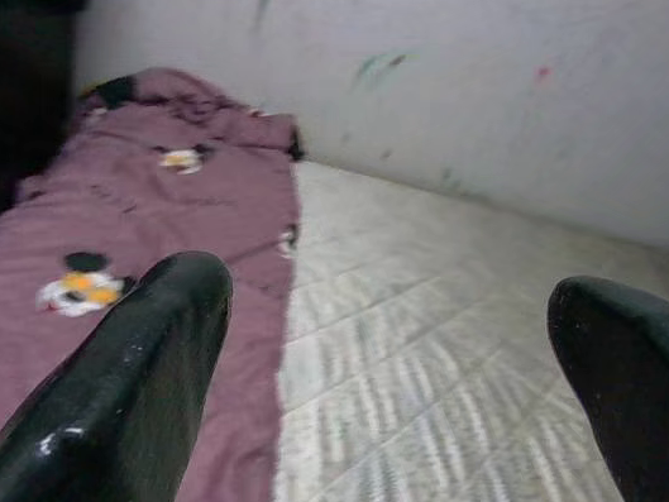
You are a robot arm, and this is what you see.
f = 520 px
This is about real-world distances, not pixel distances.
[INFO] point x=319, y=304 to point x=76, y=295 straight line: 334 mm.
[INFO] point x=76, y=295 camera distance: 657 mm.
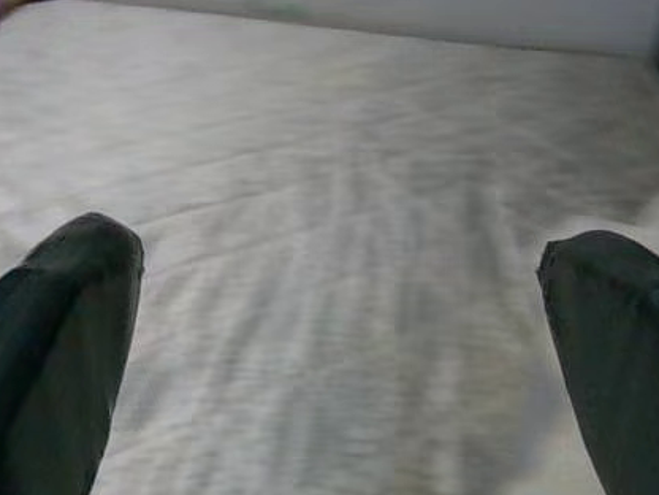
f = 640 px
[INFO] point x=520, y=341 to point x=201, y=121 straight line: 570 mm.
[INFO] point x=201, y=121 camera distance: 967 mm.
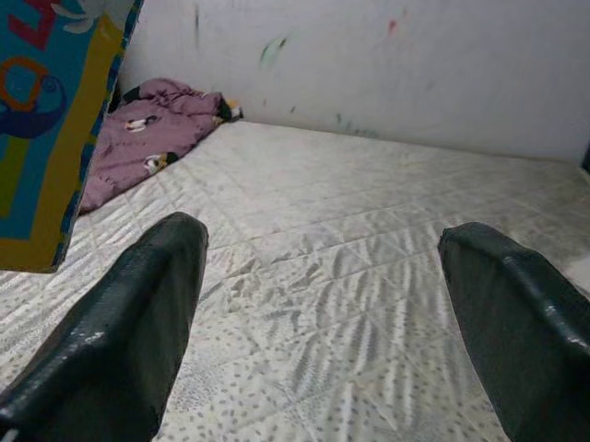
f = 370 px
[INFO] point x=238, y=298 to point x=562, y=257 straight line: 707 mm.
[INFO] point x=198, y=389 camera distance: 517 mm.
